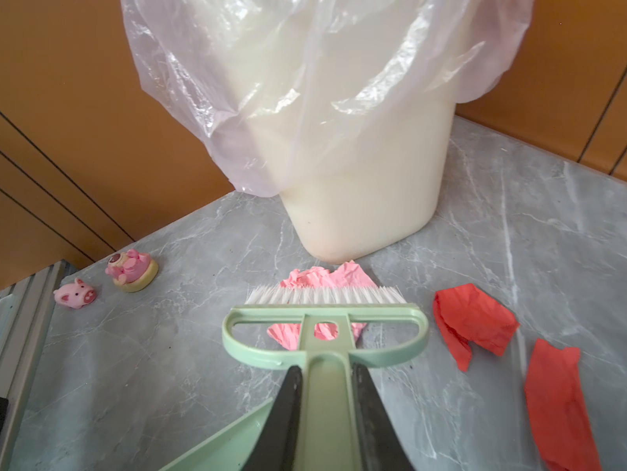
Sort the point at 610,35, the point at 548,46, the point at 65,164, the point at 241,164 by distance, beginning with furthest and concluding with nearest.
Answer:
1. the point at 65,164
2. the point at 548,46
3. the point at 610,35
4. the point at 241,164

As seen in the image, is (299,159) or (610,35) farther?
(610,35)

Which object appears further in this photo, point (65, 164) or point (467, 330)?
point (65, 164)

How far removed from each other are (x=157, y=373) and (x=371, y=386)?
0.997ft

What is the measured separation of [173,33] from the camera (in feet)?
0.518

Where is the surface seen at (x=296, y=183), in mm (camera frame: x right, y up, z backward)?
(-13, 41, -222)

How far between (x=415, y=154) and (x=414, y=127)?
0.029m

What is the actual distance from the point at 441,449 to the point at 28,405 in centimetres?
42.5

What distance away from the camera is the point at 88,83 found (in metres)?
0.359

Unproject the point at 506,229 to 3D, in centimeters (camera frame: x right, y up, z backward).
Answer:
(22.4, 0.7, -29.4)

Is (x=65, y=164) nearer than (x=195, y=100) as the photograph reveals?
No

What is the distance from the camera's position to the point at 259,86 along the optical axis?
150 millimetres

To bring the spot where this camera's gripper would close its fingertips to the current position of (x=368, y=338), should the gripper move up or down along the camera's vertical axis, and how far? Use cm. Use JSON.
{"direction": "down", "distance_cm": 4.7}

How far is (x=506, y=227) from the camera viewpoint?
0.968ft

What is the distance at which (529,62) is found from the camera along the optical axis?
0.347 meters

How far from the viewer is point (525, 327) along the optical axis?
0.749 ft

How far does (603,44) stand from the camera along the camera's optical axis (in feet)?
0.911

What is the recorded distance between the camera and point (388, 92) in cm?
14.9

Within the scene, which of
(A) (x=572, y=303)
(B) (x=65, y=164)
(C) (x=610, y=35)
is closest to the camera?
(A) (x=572, y=303)

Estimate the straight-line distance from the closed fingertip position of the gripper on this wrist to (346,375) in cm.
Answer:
1.3

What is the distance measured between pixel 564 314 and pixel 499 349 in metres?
0.072

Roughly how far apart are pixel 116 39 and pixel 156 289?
0.307 m

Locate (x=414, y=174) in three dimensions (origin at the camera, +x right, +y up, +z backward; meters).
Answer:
(0.099, 0.056, -0.250)

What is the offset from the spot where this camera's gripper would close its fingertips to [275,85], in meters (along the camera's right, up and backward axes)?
(-0.026, 0.127, -0.053)

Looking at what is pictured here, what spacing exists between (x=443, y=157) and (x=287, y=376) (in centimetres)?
25.8

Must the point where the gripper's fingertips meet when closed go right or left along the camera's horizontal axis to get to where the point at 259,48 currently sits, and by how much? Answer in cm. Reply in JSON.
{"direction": "left", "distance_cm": 3.2}

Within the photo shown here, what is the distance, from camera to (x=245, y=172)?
21.4 centimetres
